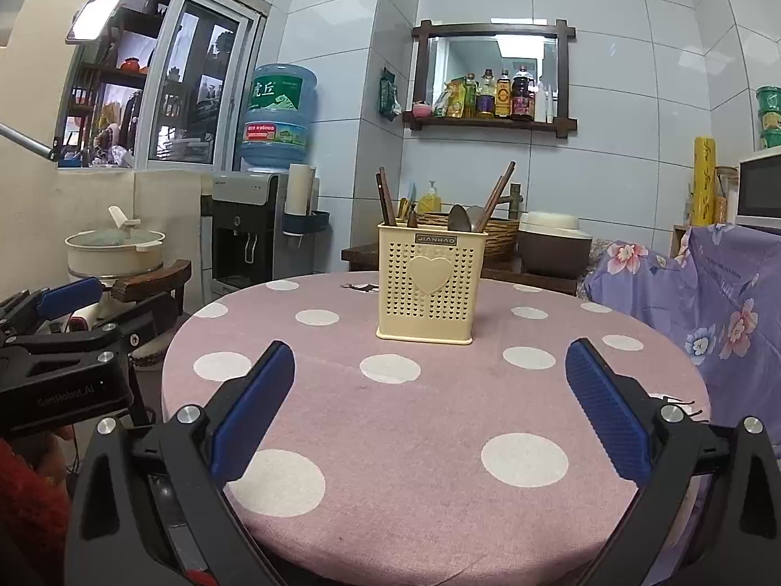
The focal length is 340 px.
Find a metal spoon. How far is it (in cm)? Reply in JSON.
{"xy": [458, 221], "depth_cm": 48.2}
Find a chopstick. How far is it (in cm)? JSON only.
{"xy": [504, 179], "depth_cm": 48.7}
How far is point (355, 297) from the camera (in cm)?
62.4
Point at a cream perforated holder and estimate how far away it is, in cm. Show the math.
Location: (430, 269)
Edges: (379, 281), (476, 287)
Apparent size = sqrt((476 - 379)^2 + (287 - 281)^2) = 97 px
Physical size ≈ 12.8 cm
Depth = focal length * physical size / apparent size = 340 * 12.8 / 97 = 44.9 cm
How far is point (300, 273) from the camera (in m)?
1.21
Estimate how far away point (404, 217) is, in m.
1.49
